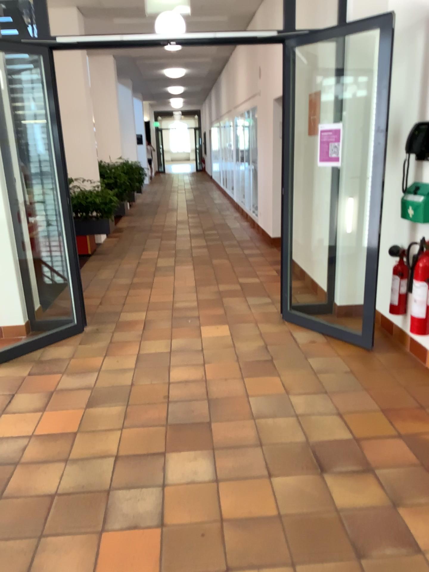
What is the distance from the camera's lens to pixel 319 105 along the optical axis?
423cm

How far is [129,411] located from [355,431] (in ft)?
4.40

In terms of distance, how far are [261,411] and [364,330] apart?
1.26m

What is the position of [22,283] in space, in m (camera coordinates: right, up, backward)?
(-1.65, -0.03, -4.04)

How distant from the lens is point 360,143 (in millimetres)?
3855

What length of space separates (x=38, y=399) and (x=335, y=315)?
2.62m

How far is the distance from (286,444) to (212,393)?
694 millimetres

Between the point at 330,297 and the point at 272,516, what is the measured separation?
8.60ft

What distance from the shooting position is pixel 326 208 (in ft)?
14.5

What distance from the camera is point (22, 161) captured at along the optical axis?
162 inches

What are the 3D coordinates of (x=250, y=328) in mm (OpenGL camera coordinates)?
(325, -432, -4160)

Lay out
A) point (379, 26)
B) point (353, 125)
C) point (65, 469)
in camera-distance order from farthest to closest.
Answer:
point (353, 125), point (379, 26), point (65, 469)

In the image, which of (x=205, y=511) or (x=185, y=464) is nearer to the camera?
(x=205, y=511)

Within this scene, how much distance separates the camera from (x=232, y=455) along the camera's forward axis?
8.09ft

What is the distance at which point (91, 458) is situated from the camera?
2473 millimetres

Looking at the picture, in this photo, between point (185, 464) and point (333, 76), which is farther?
point (333, 76)

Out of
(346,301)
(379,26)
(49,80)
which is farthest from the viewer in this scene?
(346,301)

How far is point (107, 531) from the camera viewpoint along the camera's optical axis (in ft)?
6.53

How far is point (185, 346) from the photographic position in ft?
12.5

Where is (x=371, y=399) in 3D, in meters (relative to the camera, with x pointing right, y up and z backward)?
(0.99, -0.75, -2.94)

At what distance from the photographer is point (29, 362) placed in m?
3.63

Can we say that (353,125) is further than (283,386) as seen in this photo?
Yes

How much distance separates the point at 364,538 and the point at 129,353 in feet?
7.45
